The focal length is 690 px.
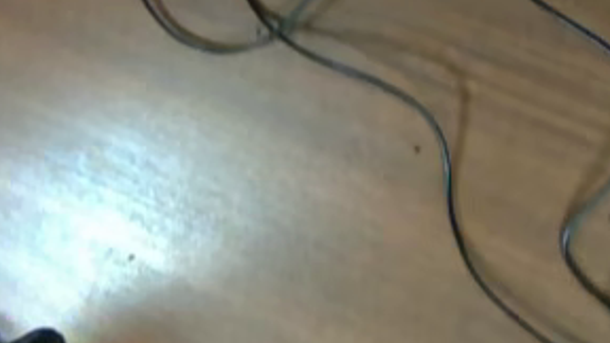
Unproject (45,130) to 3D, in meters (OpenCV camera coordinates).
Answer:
(-0.179, -0.030, 0.501)

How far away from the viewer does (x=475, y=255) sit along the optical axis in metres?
0.351

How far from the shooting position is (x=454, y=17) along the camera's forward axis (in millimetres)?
330

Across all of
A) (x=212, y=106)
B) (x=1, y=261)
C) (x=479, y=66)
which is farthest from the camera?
(x=1, y=261)

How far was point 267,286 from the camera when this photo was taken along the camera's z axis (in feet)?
1.397

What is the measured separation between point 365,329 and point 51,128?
0.857ft

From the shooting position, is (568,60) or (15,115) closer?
(568,60)

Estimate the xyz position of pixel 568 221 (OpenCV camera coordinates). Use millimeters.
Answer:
(127, 24, 322)

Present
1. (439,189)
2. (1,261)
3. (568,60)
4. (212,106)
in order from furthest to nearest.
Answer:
(1,261) > (212,106) > (439,189) > (568,60)

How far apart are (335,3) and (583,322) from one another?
0.674ft

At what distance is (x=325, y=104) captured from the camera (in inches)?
14.92

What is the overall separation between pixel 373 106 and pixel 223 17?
0.107 metres

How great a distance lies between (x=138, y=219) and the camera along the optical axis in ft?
1.545

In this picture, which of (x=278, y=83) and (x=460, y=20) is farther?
(x=278, y=83)

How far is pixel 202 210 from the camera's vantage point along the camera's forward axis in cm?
44.1

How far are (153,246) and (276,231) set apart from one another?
0.100m

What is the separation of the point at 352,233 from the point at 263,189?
62 millimetres

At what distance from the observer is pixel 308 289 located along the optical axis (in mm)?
411

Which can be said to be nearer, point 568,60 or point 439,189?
point 568,60

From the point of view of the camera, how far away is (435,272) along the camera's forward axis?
36.5 cm

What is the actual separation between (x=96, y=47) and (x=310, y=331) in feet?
0.747

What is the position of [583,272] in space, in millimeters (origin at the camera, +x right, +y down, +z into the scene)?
(134, 49, 323)

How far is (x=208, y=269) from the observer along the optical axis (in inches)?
17.63
